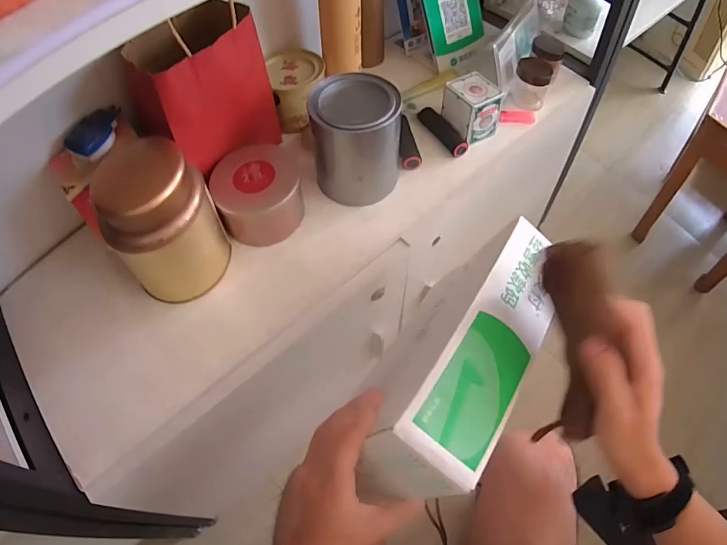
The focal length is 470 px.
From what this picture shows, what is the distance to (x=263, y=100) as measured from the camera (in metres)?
0.52

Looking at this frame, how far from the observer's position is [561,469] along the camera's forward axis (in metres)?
0.43

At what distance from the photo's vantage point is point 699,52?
50.72 inches

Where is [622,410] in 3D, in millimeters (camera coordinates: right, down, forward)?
(175, 95, 276)

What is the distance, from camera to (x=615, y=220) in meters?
1.07

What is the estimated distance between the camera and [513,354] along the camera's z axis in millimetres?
338

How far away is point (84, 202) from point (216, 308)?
0.608 feet

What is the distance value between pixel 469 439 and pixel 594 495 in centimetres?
14.1

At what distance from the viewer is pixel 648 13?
3.694ft

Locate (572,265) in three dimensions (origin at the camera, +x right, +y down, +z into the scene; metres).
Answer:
(0.135, -0.004, 0.285)

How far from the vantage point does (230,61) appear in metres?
0.43

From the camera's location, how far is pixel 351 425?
0.32 meters

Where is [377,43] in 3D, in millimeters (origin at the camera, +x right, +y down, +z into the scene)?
(20, -346, 657)

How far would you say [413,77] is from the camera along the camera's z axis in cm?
66.7

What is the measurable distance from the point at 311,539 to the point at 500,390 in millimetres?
189
